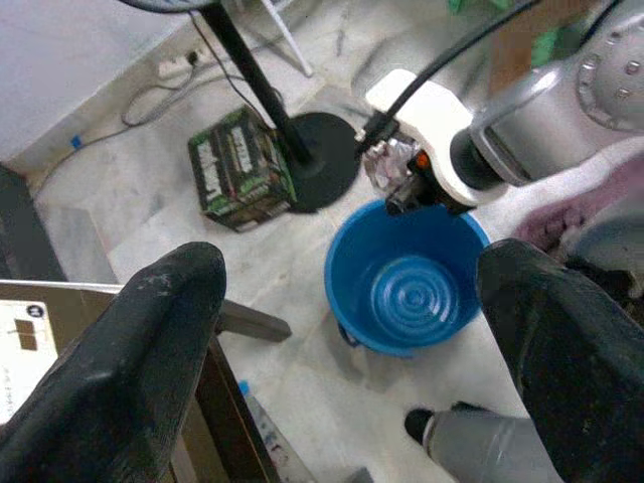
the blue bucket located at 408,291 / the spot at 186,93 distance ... 0.875 m
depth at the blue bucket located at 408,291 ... 0.861 m
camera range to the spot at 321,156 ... 1.006 m
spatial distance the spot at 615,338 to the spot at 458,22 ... 1.172 m
